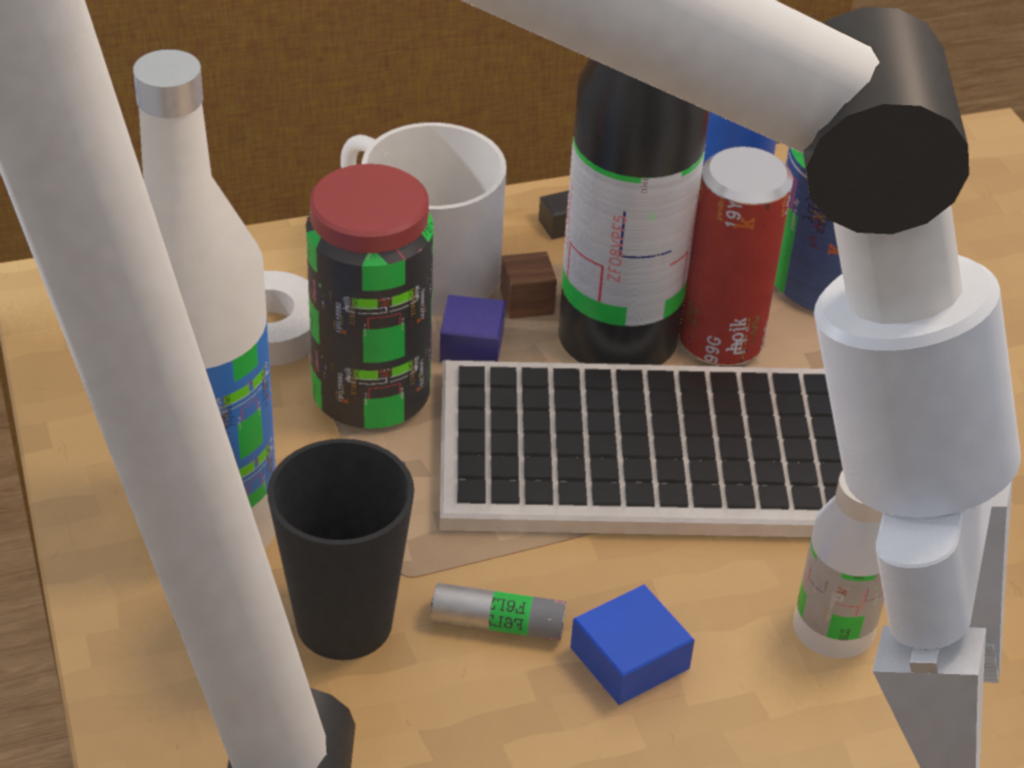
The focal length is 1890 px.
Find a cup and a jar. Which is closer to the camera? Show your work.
Cup: at (342, 573), depth ≈ 93.4 cm
Jar: at (370, 295), depth ≈ 104.1 cm
Compare the depths: 93.4 < 104.1
Closer: cup
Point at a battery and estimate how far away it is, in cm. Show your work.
Position in the image: (498, 611)
Edges: (431, 601), (564, 621)
Span in pixels = sqrt((564 - 431)^2 + (621 - 601)^2) = 134 px
True span ≈ 7.1 cm
Depth = focal length * true span / span in pixels = 1890 * 7.1 / 134 = 100.1 cm
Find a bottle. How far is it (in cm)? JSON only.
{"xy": [841, 579], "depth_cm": 96.8}
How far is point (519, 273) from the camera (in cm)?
118.4
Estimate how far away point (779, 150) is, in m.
1.34
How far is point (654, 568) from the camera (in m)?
1.05
